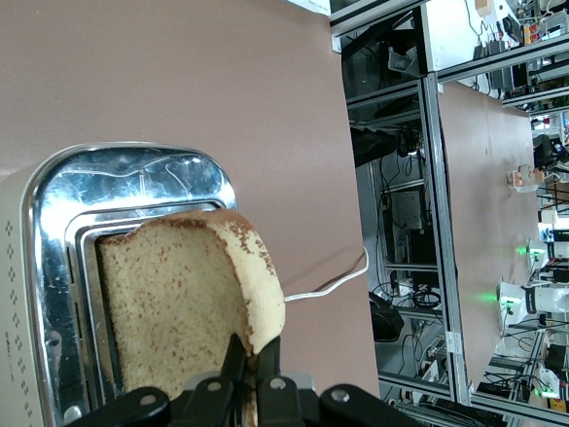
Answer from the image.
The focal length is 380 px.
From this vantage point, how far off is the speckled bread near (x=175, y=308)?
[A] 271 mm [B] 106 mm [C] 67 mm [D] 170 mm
D
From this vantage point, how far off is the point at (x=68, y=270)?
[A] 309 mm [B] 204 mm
B
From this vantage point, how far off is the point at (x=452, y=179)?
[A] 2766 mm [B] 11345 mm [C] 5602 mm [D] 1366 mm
D
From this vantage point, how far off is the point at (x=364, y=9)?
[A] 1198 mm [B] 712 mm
B
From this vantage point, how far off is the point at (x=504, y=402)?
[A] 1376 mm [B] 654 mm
A
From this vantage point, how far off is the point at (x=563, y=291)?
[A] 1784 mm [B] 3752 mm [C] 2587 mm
A
